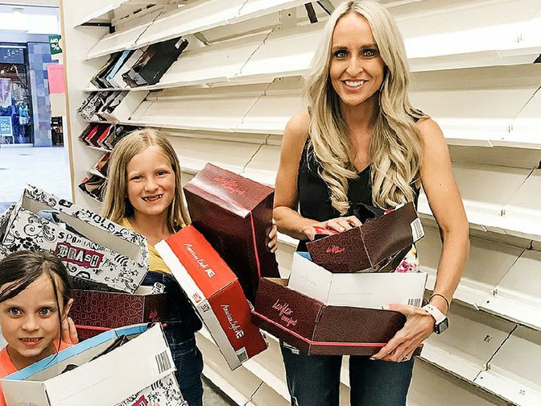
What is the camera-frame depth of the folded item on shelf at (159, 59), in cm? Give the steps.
Edge pixels: (175, 38), (134, 86)
Actual size parallel to the image plane ≈ 37.6 cm
Apparent size = √((175 - 134)² + (86 - 38)²) = 63 px
Focal length ≈ 690 px
Distance = focal length · actual size / apparent size = 690 · 37.6 / 63 = 411.8 cm
